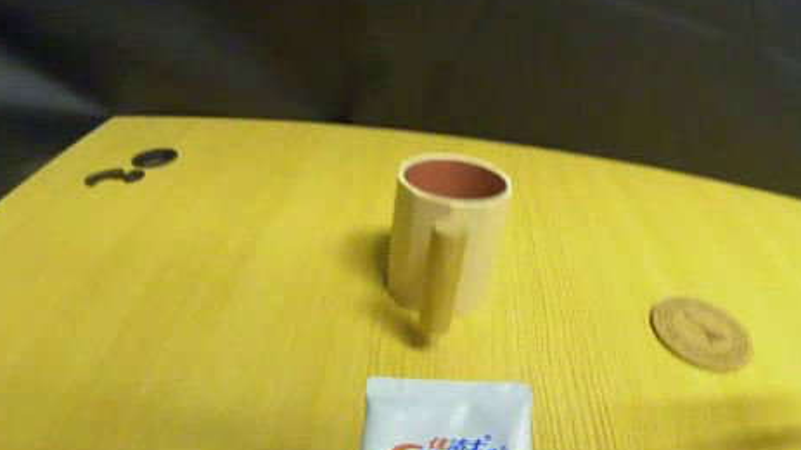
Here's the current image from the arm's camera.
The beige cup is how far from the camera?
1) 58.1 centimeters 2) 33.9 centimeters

2) 33.9 centimeters

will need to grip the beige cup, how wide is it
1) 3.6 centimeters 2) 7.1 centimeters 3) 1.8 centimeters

2) 7.1 centimeters

